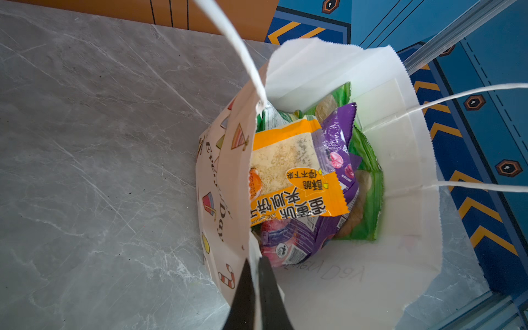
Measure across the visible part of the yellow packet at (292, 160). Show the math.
Physical size ≈ 7.1 cm
Opposite edges: (289, 124), (299, 216)
Apparent size = √((299 - 289)² + (216 - 124)²) = 93 px
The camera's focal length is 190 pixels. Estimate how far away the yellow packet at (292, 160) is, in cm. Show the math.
Distance = focal length · physical size / apparent size = 190 · 7.1 / 93 = 14.5 cm
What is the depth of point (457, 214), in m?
0.560
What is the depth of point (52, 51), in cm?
33.1
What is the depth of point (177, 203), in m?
0.323
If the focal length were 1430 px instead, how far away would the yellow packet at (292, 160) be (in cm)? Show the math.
Distance = focal length · physical size / apparent size = 1430 · 7.1 / 93 = 109.2 cm
